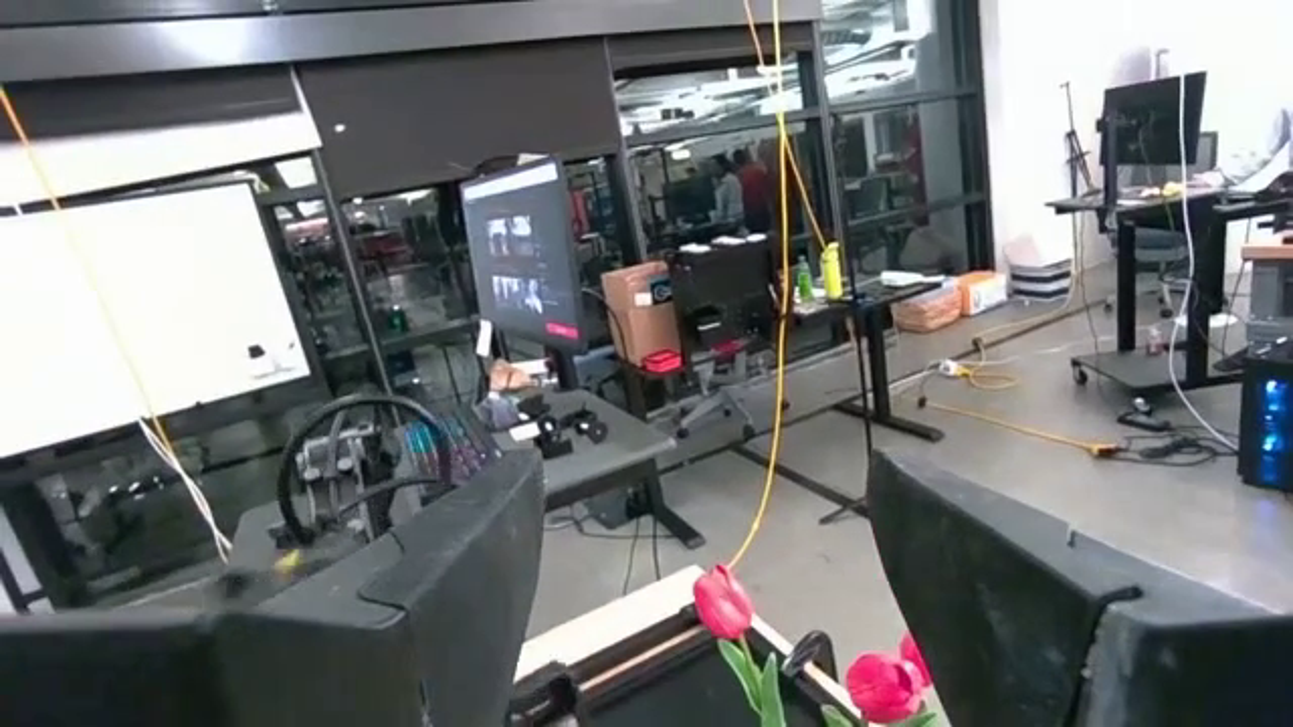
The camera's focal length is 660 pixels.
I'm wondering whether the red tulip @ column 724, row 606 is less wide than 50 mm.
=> Yep.
